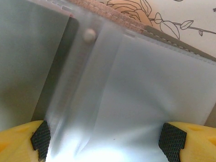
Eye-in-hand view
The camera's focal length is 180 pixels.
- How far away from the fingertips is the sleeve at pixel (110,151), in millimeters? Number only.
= 13
